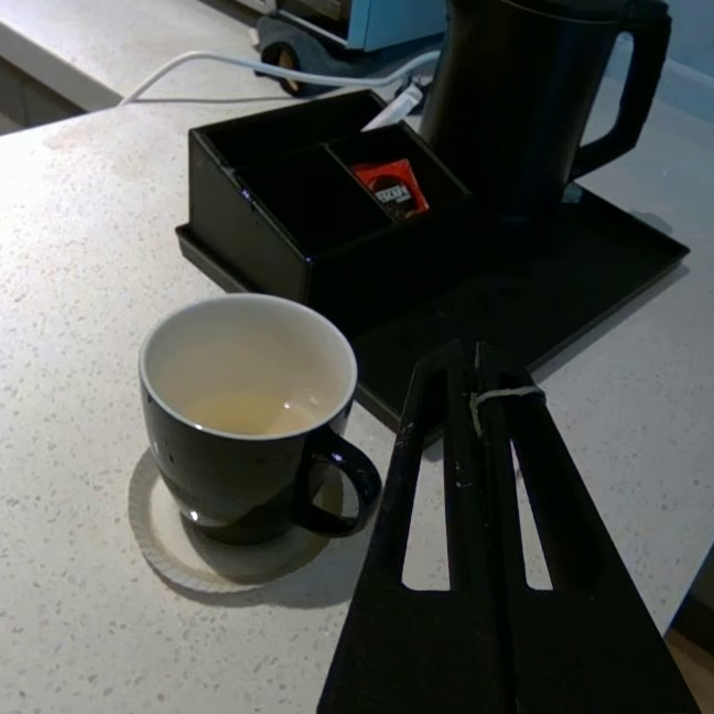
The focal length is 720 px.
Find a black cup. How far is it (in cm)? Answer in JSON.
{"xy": [247, 361], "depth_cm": 33.4}
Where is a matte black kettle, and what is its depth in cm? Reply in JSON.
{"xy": [526, 53], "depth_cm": 47.3}
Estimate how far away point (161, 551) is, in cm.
33.9
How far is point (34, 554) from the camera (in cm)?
32.8
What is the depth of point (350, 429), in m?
0.42
